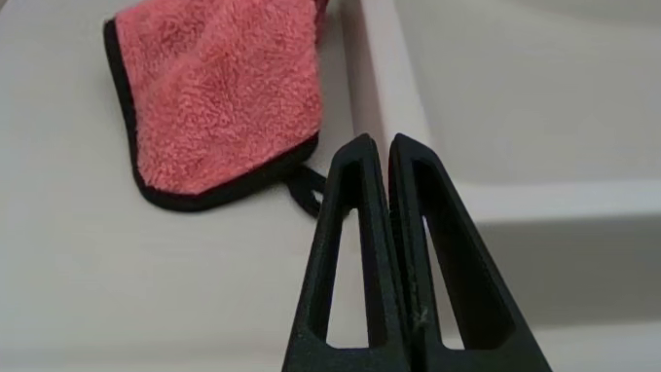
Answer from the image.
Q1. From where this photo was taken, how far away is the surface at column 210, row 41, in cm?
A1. 26.8 centimeters

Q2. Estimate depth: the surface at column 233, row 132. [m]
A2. 0.272 meters

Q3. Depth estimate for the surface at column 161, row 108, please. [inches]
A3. 11.1 inches

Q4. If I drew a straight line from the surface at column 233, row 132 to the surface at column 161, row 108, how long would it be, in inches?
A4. 1.5 inches

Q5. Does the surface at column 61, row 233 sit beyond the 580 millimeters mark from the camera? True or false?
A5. false

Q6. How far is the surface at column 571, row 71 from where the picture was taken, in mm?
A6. 458 millimeters

